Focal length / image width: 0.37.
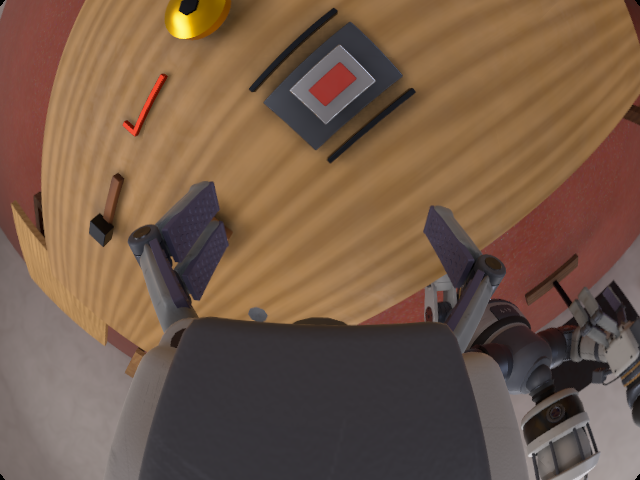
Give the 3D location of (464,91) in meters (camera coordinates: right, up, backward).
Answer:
(0.205, 0.210, -0.249)

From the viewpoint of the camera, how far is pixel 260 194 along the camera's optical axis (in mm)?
363

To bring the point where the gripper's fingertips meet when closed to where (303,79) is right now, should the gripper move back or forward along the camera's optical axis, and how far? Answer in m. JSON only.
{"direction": "forward", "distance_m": 0.092}

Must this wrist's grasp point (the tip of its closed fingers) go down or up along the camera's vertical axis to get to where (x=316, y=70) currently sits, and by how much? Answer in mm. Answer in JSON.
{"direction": "up", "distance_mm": 173}

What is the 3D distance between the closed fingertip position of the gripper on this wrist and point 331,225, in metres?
0.260

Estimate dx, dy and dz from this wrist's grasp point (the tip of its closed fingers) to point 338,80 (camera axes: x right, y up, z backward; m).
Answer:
(0.018, 0.162, -0.090)

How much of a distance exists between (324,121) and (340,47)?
3.59 inches

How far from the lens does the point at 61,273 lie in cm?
56.7

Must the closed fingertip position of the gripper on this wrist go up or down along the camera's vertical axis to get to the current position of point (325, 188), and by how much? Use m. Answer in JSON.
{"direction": "up", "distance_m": 0.064}

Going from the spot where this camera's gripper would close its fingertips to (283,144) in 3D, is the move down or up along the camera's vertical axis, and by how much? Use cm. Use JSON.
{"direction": "up", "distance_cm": 12.1}

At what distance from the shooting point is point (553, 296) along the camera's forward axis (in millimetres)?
1662

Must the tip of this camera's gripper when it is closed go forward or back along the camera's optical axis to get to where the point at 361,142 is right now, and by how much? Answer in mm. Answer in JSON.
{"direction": "forward", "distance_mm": 178}

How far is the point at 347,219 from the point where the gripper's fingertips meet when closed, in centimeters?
25.5

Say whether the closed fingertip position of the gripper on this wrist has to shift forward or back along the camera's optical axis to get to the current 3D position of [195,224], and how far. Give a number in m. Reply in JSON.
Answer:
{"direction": "back", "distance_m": 0.029}

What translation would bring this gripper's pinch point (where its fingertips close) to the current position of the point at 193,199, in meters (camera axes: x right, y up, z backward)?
(-0.063, 0.005, 0.030)

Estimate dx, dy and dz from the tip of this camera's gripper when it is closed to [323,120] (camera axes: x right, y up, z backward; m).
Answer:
(0.002, 0.124, -0.120)

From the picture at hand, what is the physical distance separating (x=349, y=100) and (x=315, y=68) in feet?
0.176

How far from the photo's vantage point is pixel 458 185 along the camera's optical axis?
1.097 ft

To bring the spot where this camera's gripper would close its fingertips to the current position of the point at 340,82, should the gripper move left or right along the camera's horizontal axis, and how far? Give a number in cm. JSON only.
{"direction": "right", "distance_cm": 2.0}

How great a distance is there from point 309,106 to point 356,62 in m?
0.075
